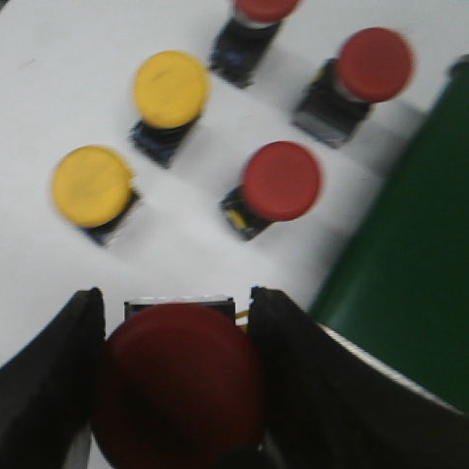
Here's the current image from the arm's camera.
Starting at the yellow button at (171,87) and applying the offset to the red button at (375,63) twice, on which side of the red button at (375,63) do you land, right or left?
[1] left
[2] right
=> 2
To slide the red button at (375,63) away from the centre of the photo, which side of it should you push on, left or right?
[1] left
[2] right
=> 1
